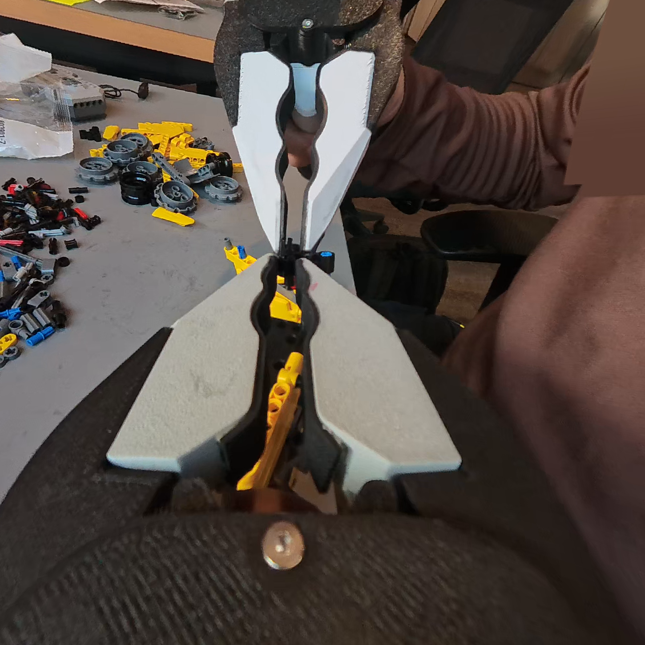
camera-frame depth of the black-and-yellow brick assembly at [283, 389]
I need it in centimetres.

roughly 14.8 centimetres

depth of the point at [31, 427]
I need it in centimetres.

roughly 18.0 centimetres

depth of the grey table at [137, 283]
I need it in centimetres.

roughly 26.2 centimetres

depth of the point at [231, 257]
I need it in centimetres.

roughly 24.1 centimetres

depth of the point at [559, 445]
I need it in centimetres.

roughly 24.0 centimetres

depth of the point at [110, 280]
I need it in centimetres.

roughly 25.7 centimetres

